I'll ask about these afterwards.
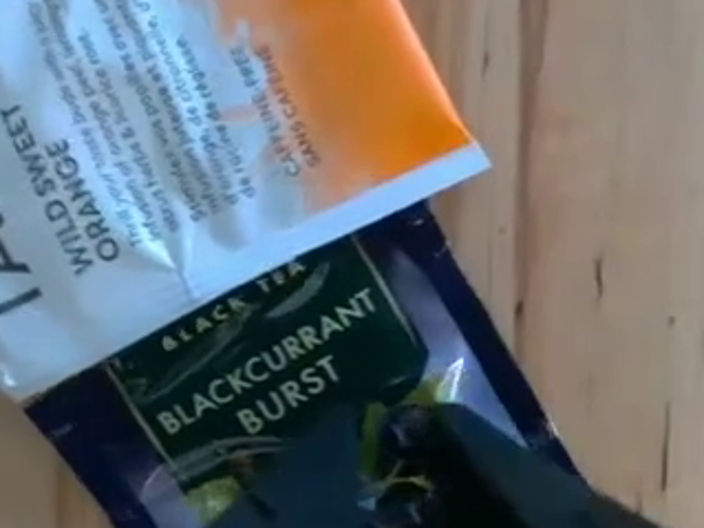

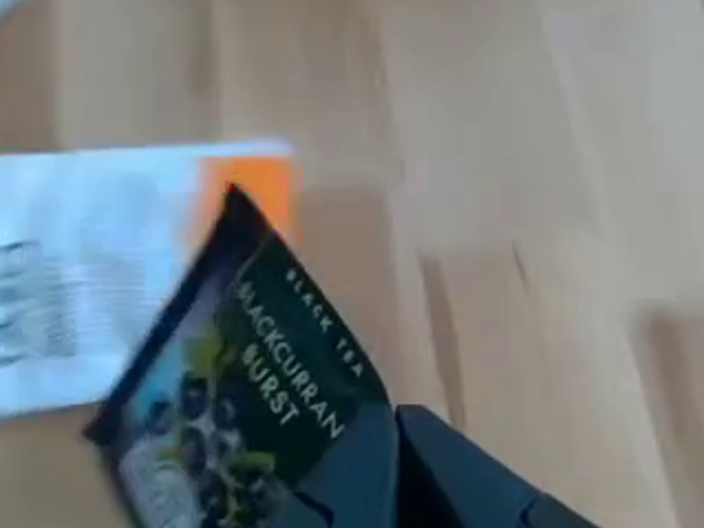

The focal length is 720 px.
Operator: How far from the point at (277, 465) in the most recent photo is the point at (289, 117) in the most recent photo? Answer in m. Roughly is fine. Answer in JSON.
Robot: {"estimate_m": 0.10}
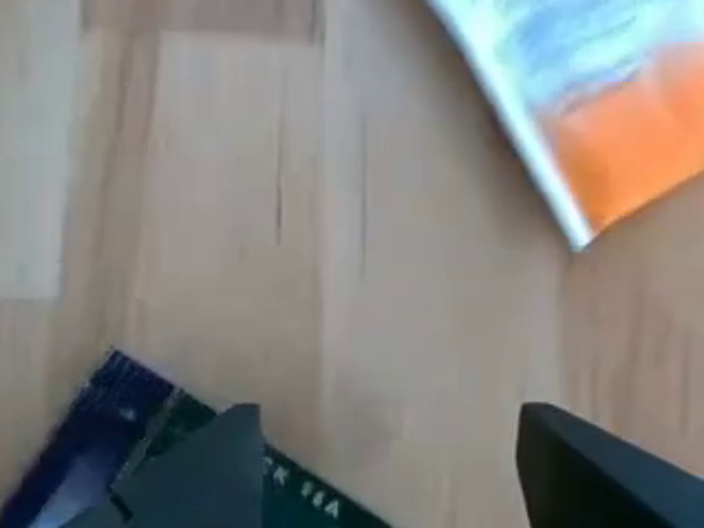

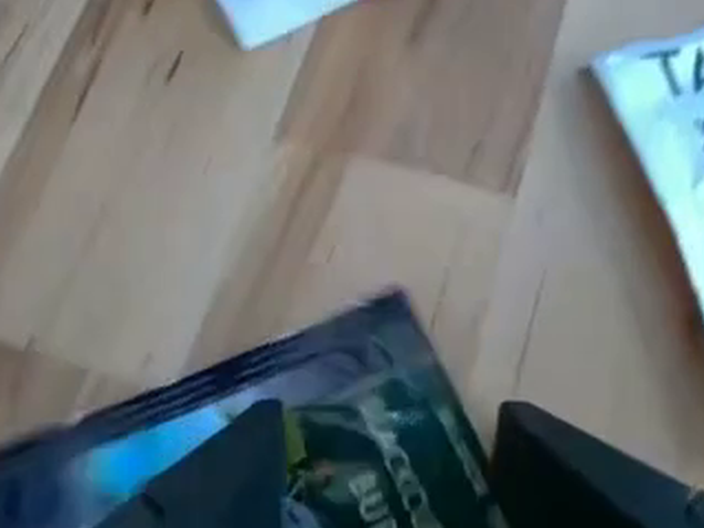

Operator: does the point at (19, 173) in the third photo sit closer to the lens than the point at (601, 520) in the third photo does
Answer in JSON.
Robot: {"estimate": false}
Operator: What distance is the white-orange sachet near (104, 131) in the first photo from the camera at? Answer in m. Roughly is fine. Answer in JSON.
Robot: {"estimate_m": 0.09}
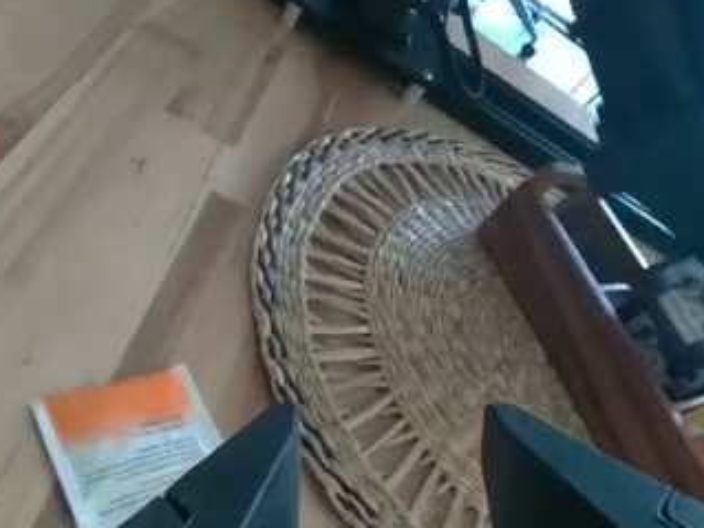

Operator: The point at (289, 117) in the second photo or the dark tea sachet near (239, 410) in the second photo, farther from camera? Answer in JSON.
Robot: {"estimate": "point at (289, 117) in the second photo"}
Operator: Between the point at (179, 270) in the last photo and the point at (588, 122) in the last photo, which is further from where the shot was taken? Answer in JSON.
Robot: {"estimate": "point at (588, 122) in the last photo"}
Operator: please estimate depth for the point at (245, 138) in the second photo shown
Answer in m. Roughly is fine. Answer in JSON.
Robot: {"estimate_m": 0.19}
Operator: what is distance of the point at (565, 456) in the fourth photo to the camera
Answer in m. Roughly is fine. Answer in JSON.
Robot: {"estimate_m": 0.08}
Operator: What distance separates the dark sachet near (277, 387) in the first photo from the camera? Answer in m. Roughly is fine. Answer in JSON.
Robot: {"estimate_m": 0.09}
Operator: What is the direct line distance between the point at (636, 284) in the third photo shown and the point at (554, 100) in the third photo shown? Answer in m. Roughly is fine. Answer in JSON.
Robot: {"estimate_m": 0.04}
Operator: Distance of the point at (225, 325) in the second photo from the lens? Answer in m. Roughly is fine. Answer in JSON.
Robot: {"estimate_m": 0.13}
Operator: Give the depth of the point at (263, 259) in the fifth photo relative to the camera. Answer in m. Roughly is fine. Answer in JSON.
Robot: {"estimate_m": 0.36}
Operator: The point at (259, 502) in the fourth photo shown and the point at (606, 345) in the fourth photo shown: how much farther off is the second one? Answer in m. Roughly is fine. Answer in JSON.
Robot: {"estimate_m": 0.03}
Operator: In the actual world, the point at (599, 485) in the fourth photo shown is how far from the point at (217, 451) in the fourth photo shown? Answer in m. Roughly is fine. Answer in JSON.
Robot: {"estimate_m": 0.04}
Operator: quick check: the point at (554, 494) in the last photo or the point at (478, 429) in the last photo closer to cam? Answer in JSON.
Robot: {"estimate": "point at (554, 494) in the last photo"}
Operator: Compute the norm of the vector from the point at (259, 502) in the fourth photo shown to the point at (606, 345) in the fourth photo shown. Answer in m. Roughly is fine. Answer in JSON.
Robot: {"estimate_m": 0.06}
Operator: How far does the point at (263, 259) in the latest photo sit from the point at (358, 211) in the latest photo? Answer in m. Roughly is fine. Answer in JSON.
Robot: {"estimate_m": 0.09}
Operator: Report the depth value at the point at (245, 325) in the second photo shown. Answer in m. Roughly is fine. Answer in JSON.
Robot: {"estimate_m": 0.13}
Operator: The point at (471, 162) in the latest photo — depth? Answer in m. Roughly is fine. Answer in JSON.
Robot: {"estimate_m": 0.54}
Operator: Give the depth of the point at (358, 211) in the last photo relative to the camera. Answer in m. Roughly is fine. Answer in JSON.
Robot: {"estimate_m": 0.43}
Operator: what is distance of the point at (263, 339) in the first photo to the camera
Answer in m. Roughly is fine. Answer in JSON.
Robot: {"estimate_m": 0.09}
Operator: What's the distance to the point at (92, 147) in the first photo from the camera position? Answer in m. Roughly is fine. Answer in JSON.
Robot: {"estimate_m": 0.09}
